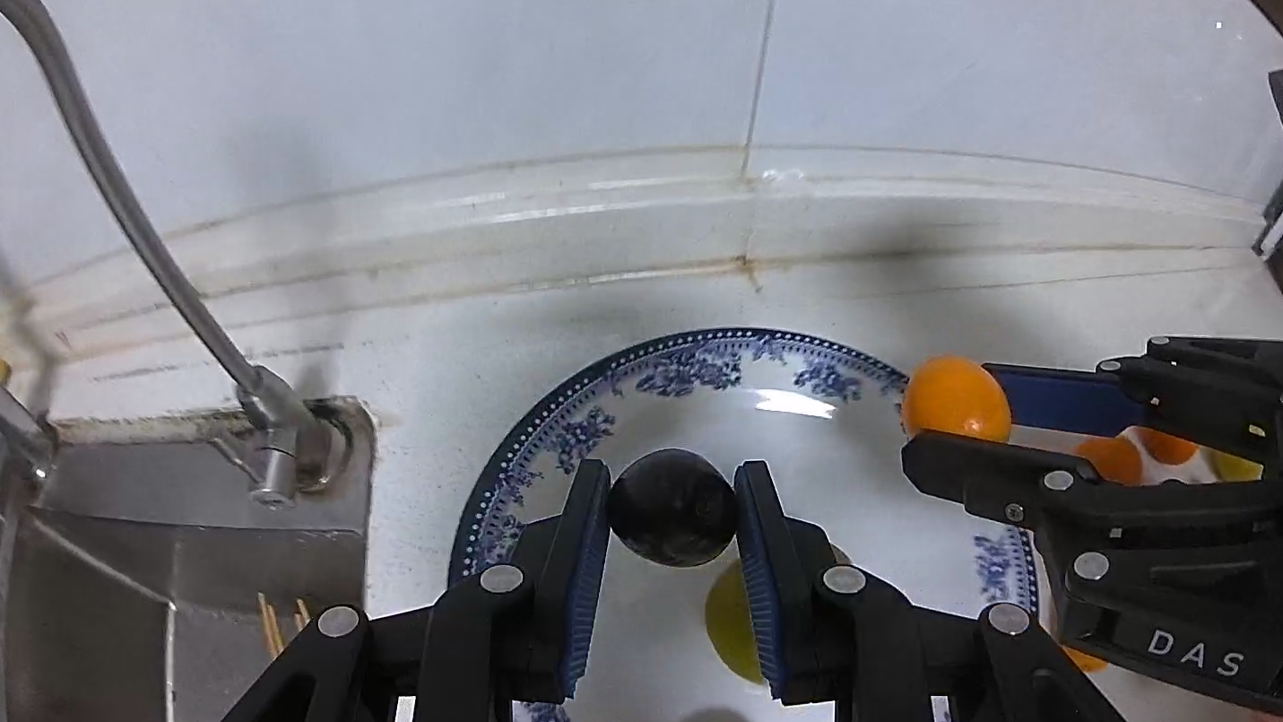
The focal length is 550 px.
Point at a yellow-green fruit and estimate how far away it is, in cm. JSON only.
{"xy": [724, 612], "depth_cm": 14.4}
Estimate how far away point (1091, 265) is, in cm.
31.8
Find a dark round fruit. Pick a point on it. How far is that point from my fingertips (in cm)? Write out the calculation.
Where the fingertips would meet: pixel (669, 480), depth ≈ 13.1 cm
Dark round fruit: pixel (670, 506), depth ≈ 10.8 cm
Forward = object depth - fingertip depth = 10.8 - 13.1 = -2.3 cm
Right of the fingertips ≈ 0.0 cm
Down from the fingertips ≈ 0.0 cm
Distance = √(forward² + right² + down²) = √((-2.3)² + 0.0² + 0.0²) = 2.3 cm
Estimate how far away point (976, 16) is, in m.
0.198
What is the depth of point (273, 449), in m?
0.175
